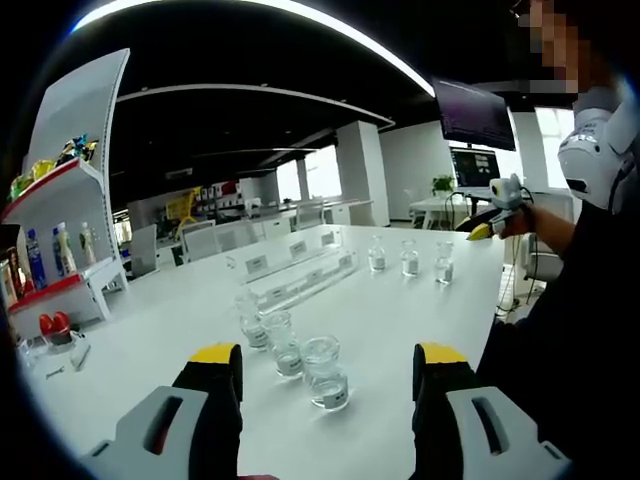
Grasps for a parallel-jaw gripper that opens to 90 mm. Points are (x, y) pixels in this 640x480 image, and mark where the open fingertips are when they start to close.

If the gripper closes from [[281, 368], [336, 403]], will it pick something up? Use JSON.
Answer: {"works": false, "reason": "slips"}

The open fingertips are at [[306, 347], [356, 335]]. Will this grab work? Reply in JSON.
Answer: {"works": false, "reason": "misses"}

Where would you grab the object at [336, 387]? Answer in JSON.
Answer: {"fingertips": [[293, 372], [352, 362]]}

